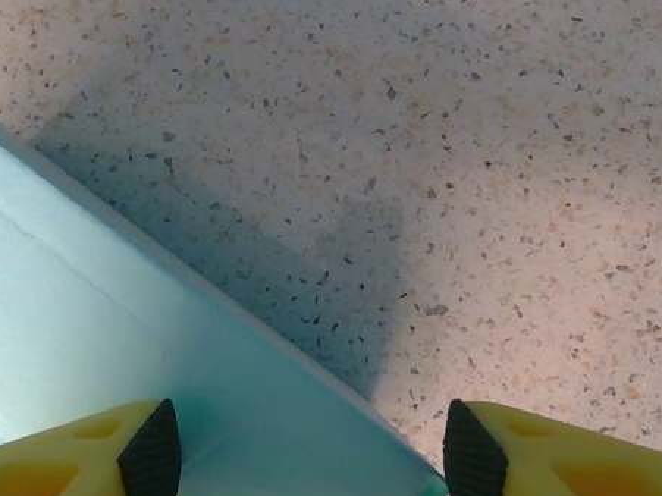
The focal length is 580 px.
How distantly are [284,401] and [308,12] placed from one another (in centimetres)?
14.3

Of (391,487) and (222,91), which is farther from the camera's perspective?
(222,91)

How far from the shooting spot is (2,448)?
0.072 meters

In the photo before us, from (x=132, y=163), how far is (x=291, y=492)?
5.39 inches

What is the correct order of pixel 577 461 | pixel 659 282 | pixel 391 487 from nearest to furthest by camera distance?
pixel 577 461 < pixel 391 487 < pixel 659 282

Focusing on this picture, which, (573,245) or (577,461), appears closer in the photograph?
(577,461)

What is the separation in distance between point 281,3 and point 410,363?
0.130 meters

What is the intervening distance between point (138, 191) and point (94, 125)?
0.095ft

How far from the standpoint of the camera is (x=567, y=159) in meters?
0.191

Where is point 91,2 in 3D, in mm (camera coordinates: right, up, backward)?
(-86, 88, -197)

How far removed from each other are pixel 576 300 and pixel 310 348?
3.48 inches

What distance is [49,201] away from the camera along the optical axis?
0.100m

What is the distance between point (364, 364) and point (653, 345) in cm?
9.3

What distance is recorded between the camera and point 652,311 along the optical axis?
19.0 centimetres

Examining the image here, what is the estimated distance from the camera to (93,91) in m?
0.197

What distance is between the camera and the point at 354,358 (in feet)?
0.638

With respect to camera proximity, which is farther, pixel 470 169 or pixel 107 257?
pixel 470 169

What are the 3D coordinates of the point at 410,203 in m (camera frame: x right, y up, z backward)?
(0.026, 0.015, -0.193)

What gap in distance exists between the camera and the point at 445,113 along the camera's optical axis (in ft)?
0.631

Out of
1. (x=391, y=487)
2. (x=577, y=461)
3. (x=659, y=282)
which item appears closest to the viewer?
(x=577, y=461)

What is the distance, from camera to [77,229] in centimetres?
10.0

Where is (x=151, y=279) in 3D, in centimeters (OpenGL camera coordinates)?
(-3.2, -0.6, -10.0)

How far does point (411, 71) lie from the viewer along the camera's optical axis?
0.193 metres
